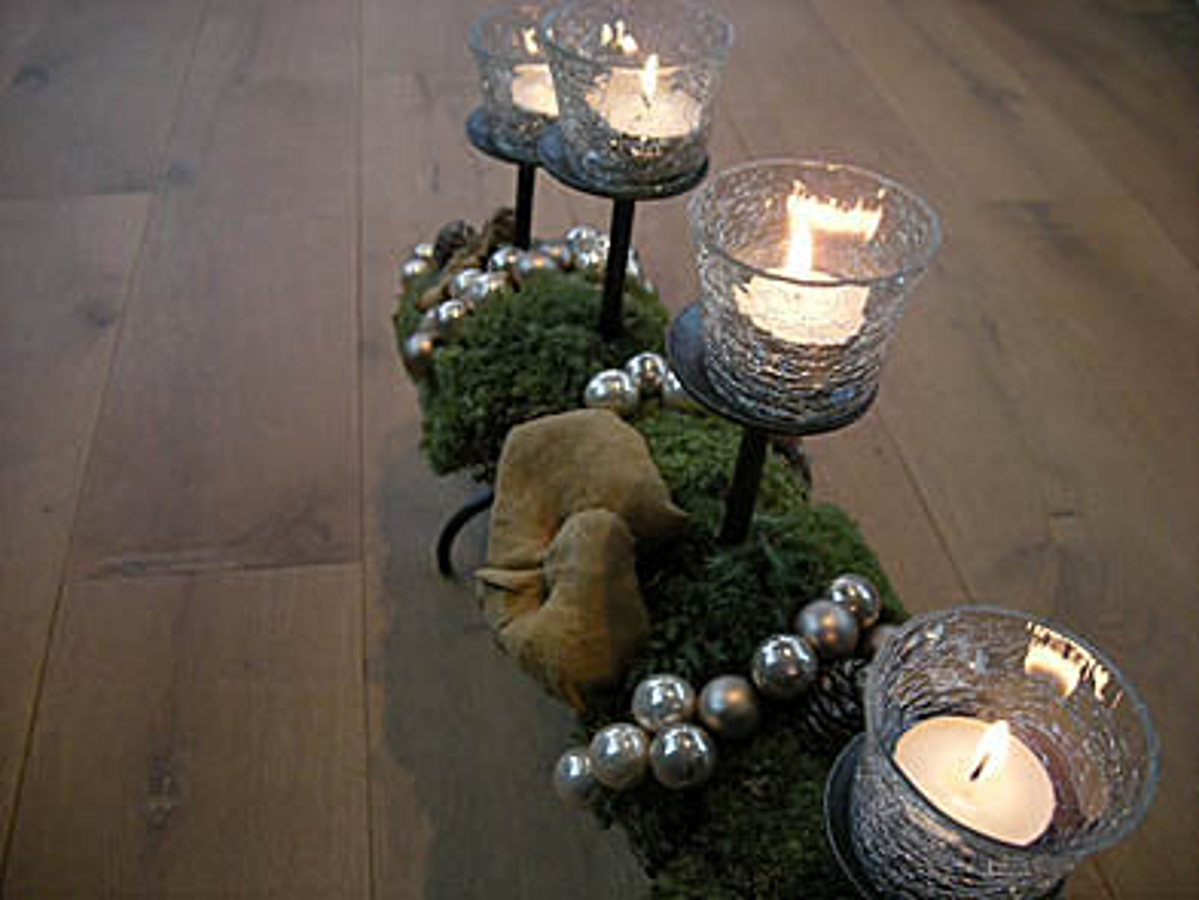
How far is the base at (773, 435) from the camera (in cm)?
38.3
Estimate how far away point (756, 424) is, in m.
0.35
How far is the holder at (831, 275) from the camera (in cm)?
34.1
